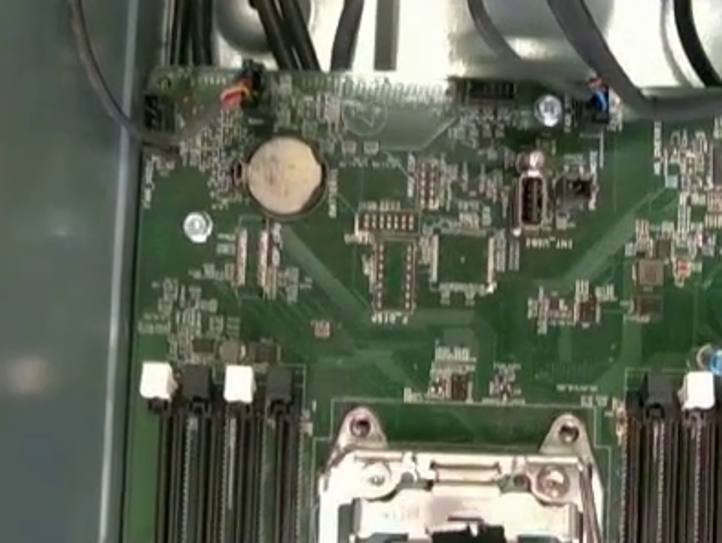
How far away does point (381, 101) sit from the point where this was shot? Approximately 19.9 cm
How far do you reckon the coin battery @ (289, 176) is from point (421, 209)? Approximately 3.6 cm
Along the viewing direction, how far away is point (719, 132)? Approximately 19.2 cm
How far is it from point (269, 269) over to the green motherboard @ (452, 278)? Approximately 5.0 cm
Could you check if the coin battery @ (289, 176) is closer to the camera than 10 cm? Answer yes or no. No
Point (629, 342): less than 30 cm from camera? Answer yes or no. Yes
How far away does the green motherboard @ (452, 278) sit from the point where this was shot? Approximately 19.6 cm
